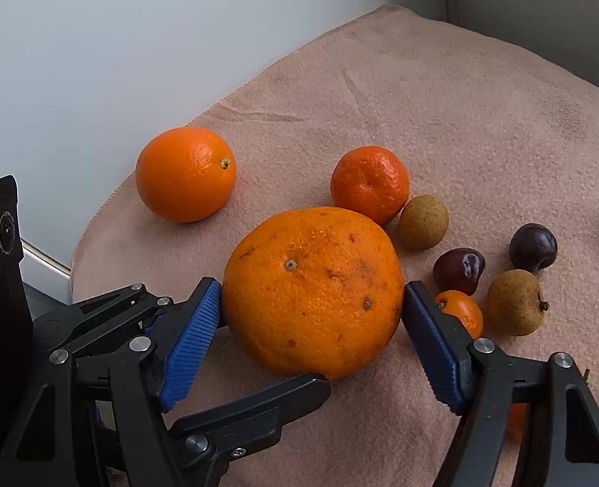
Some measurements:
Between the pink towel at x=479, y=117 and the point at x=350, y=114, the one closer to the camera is the pink towel at x=479, y=117.
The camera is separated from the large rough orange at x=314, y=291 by 9.7 cm.
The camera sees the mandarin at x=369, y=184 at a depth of 14.0 cm.
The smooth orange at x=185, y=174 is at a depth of 16.7 cm.
